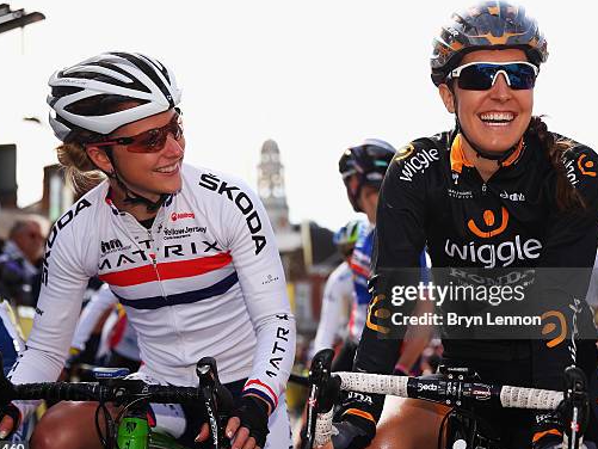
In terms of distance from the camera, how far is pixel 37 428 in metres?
3.59

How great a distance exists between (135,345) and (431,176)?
6106 mm

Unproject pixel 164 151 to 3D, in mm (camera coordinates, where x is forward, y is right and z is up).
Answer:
(4023, -588, 320)

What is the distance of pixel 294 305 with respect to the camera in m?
67.5

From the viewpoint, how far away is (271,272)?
3977 millimetres

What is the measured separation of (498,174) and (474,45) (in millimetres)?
540

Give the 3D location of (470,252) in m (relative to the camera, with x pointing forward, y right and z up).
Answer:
(3.80, 0.71, -0.12)

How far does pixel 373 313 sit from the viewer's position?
3.51 metres

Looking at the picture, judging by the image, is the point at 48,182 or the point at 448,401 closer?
the point at 448,401

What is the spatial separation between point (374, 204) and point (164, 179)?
389 centimetres

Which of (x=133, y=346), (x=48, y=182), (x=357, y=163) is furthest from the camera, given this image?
(x=48, y=182)

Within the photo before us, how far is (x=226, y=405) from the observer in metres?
3.09

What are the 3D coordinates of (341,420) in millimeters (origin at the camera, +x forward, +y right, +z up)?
(3279, 153, -699)

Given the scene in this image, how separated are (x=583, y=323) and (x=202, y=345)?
1.69 m

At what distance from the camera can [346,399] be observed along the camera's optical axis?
10.8 ft

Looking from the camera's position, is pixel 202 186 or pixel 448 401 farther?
pixel 202 186

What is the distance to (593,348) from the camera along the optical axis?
3661 millimetres

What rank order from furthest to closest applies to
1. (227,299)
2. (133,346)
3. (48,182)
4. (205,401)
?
(48,182) > (133,346) > (227,299) > (205,401)

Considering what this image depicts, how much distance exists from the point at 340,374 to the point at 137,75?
1.72m

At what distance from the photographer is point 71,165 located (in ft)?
14.8

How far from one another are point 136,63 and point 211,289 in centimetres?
107

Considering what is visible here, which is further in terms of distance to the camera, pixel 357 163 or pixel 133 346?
pixel 133 346

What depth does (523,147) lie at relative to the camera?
3.89 meters
